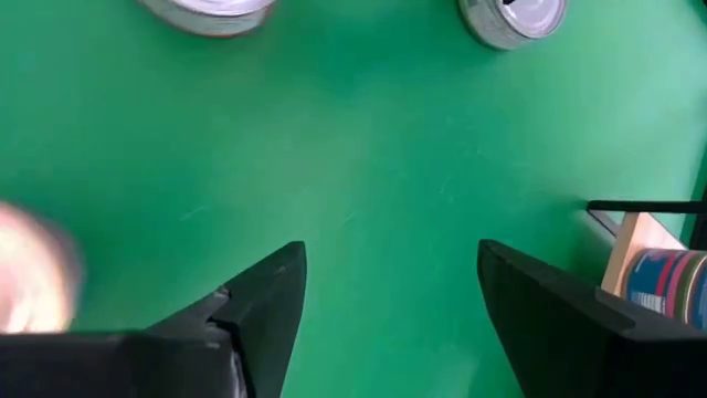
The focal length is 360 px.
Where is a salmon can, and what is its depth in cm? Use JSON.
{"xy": [509, 22], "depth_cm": 25.0}
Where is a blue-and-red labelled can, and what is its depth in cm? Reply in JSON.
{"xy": [664, 281], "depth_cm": 27.4}
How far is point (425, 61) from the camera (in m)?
0.26
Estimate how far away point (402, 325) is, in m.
0.26
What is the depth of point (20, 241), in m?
0.13
